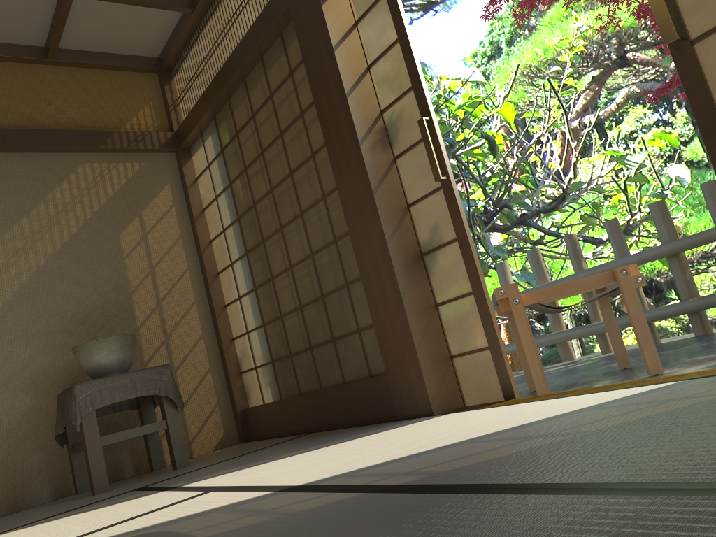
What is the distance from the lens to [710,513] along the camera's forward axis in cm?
73

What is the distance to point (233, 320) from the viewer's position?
447cm

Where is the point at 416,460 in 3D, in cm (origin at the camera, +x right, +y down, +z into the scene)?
(16, 51, 165)

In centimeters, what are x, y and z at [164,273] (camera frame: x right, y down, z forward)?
(-138, 4, 443)

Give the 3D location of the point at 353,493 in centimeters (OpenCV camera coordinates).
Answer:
(-1, 52, 143)

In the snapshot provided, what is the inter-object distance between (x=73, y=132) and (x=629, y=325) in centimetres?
434

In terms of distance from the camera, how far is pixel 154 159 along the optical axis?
183 inches

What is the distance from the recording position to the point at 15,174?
4058mm

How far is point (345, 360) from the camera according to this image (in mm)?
3394

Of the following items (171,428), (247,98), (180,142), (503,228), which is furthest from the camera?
(503,228)

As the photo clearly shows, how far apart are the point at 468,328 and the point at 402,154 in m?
0.90

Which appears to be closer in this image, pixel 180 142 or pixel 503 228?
pixel 180 142

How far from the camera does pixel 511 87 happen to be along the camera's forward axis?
869 cm

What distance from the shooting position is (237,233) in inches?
168

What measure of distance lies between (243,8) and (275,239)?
145 cm

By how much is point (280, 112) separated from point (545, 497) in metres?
3.05

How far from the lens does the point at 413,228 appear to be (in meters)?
3.00

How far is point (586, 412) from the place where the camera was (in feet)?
5.55

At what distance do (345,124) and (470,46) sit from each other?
6.70m

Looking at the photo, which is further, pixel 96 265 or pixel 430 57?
pixel 430 57

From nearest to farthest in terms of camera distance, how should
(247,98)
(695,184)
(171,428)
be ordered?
(171,428) < (247,98) < (695,184)

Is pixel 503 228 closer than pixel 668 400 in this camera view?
No

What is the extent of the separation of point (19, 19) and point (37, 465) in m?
2.81
